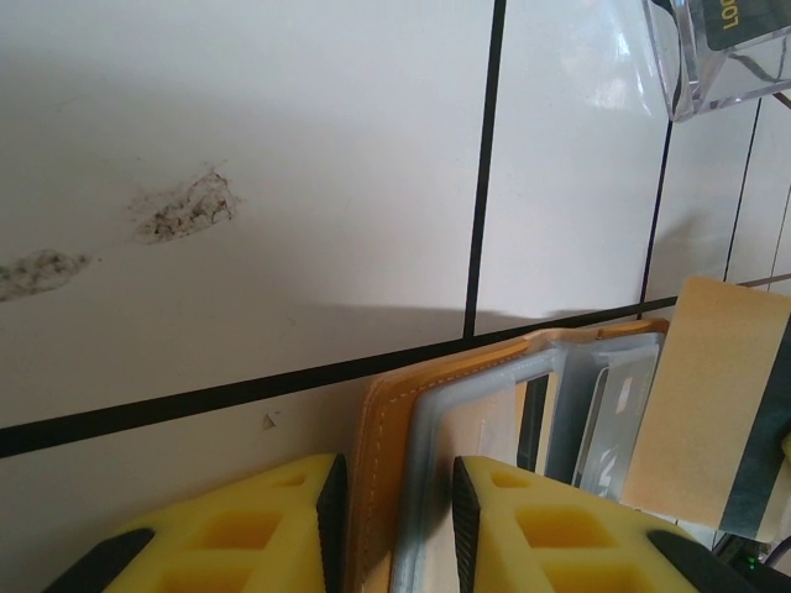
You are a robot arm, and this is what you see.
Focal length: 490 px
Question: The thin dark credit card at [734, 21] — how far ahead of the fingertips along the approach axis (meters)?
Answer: 0.107

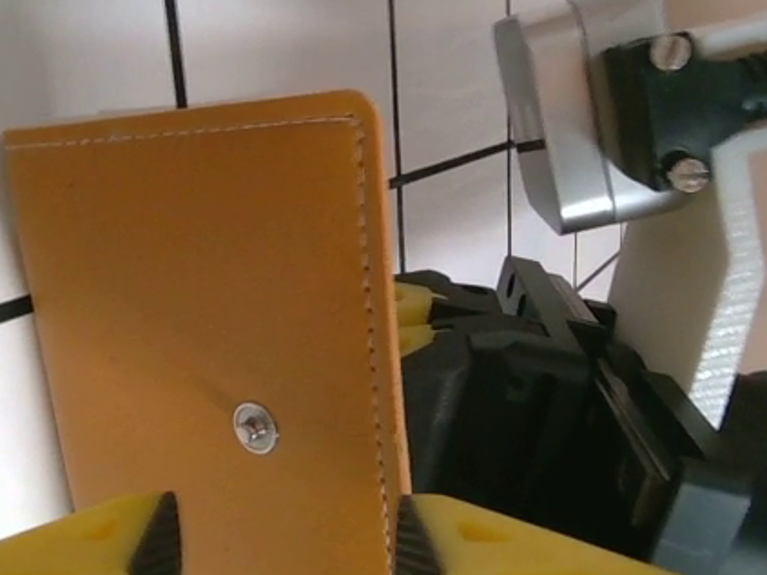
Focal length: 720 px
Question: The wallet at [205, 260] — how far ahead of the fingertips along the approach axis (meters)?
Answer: 0.036

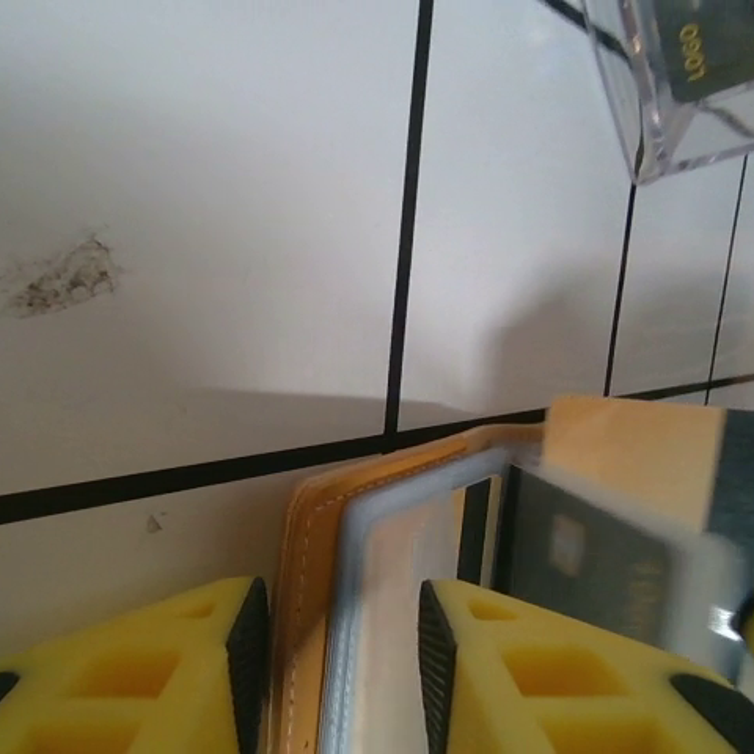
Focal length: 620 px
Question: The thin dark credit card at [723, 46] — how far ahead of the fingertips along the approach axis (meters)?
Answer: 0.116

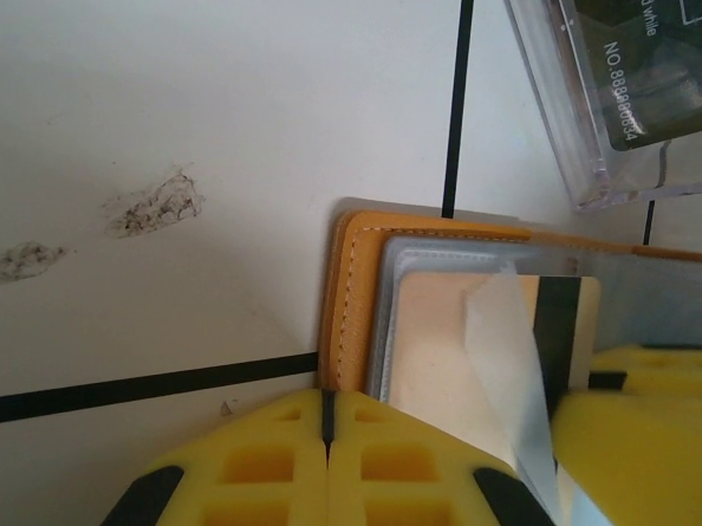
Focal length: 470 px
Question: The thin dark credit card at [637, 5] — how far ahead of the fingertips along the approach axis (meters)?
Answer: 0.054

